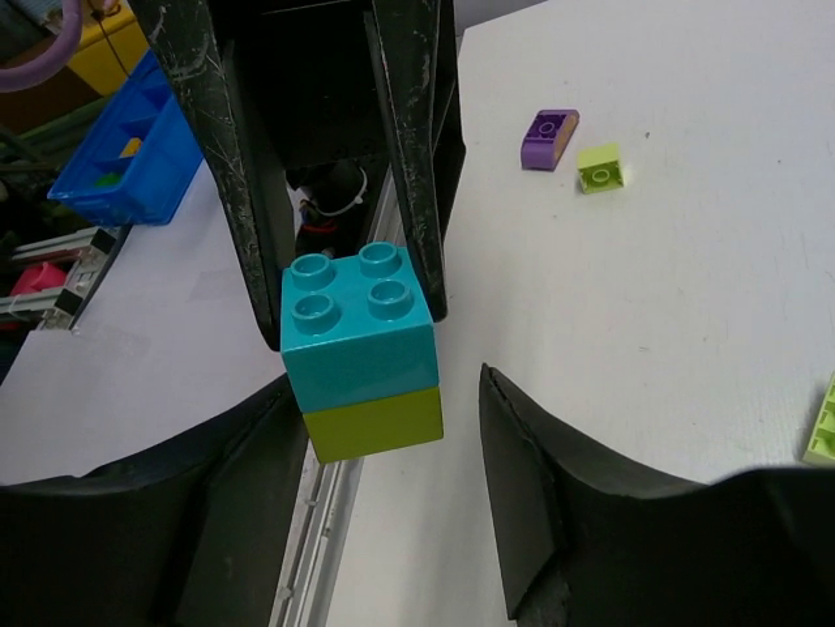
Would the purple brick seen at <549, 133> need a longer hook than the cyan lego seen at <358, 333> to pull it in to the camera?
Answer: yes
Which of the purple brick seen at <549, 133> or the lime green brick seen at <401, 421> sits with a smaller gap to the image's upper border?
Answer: the purple brick
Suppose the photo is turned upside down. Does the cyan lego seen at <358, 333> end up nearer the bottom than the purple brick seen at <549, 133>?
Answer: no
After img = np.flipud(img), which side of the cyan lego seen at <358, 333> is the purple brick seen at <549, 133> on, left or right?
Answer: right
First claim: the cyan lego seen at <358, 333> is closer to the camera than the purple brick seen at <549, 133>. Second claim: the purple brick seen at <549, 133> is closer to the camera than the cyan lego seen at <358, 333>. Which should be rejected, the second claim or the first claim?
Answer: the second claim
